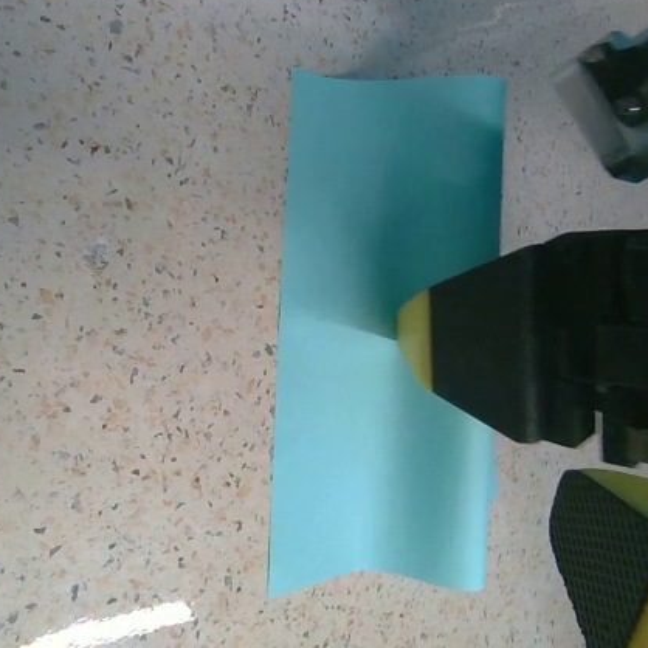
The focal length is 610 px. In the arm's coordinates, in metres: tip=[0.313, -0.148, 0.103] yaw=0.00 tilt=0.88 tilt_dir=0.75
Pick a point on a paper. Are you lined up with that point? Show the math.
Paper: pixel (383, 473)
Spot straight below the gripper: (35, 422)
Offset right in the picture ≈ 0.147 m
Offset up in the picture ≈ -0.036 m
Picture right, in the arm's axes = (cos(yaw), sin(yaw)) = (cos(0.00), sin(0.00)) = (1.000, 0.000)
Picture up, in the arm's axes = (-sin(yaw), cos(yaw)) = (0.000, 1.000)
Move = offset right · picture right + offset up · picture up = 0.147 · (1.000, 0.000) + (-0.036) · (0.000, 1.000) = (0.147, -0.036) m
Goal = tip + move = (0.313, -0.148) + (0.147, -0.036) = (0.460, -0.184) m
Distance to move = √(0.147² + (-0.036)²) = 0.151 m
Lined up (within 0.02 m)? 0.151 ≥ 0.02, so no
